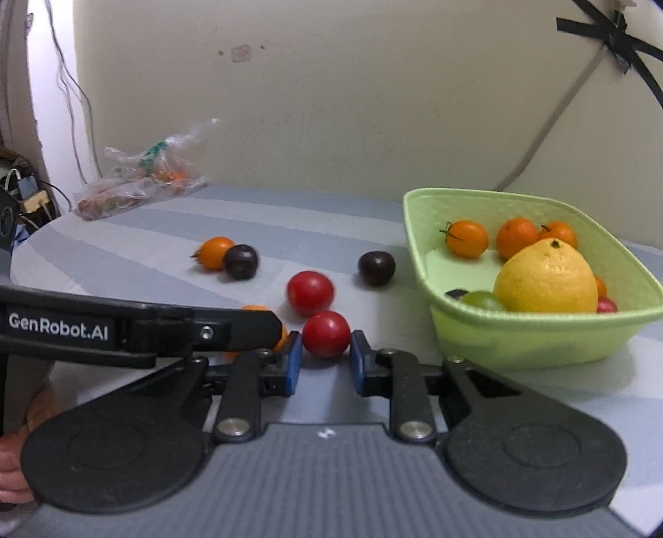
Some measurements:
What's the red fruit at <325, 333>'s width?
approximately 0.9 inches

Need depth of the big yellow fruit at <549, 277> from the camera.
approximately 4.4 inches

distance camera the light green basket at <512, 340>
approximately 4.1 inches

